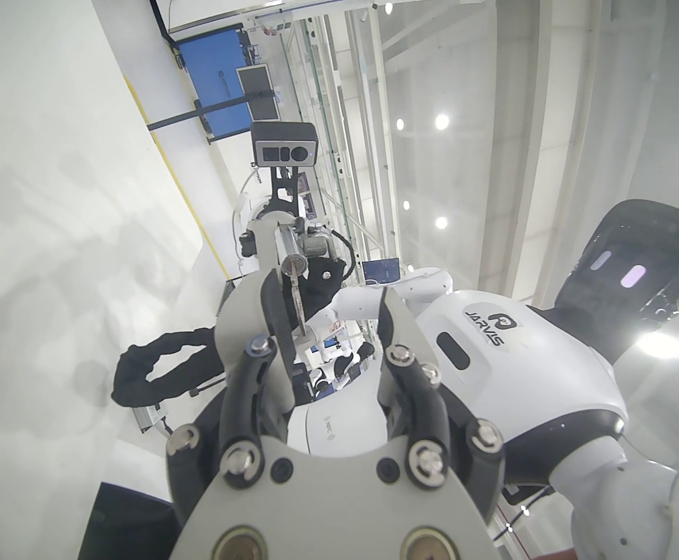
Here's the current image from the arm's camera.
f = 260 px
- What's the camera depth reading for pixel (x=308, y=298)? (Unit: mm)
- 213 millimetres
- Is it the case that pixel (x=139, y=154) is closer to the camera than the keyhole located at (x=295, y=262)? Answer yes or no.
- no
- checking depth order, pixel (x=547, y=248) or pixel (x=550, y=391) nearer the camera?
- pixel (x=550, y=391)
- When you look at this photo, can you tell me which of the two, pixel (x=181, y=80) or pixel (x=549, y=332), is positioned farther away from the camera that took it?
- pixel (x=181, y=80)
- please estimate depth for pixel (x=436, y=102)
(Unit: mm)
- 4061 millimetres
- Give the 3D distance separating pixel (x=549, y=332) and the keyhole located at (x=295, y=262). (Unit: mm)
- 363 millimetres
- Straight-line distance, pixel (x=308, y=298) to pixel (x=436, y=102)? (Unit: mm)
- 5250 millimetres
